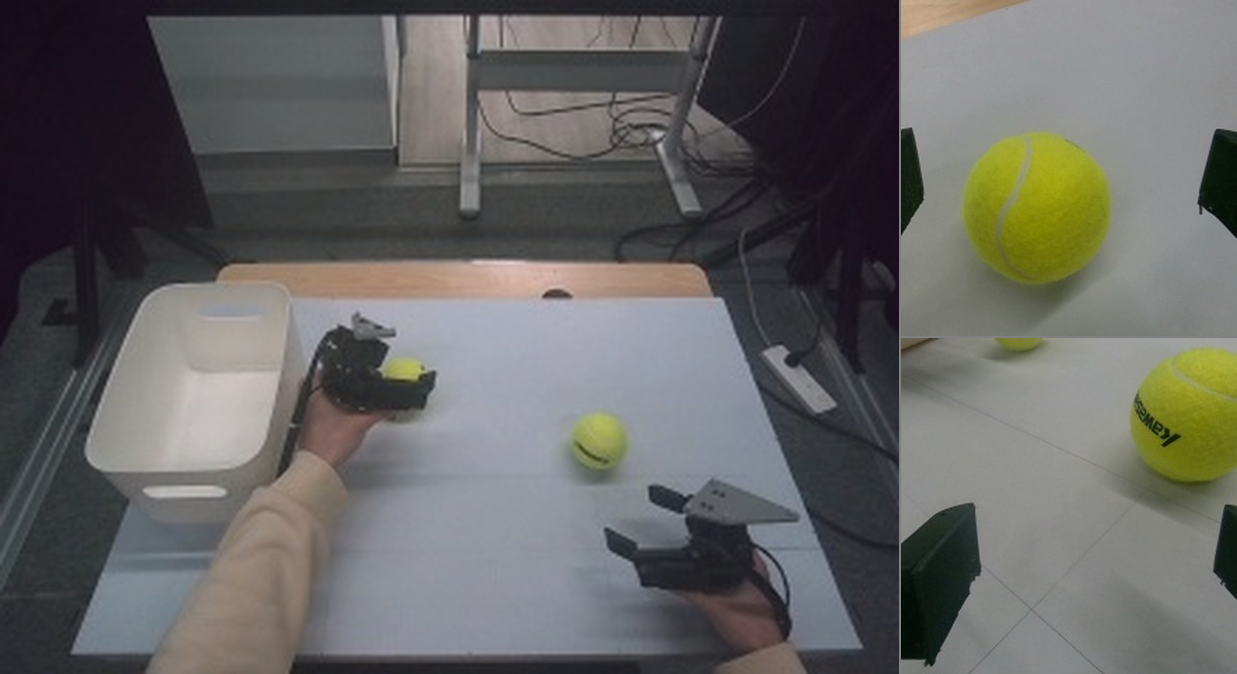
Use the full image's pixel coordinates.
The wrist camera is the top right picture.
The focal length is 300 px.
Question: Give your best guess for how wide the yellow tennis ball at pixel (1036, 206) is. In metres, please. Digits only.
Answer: 0.060

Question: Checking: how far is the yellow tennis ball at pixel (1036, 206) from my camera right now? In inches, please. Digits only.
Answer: 4.3

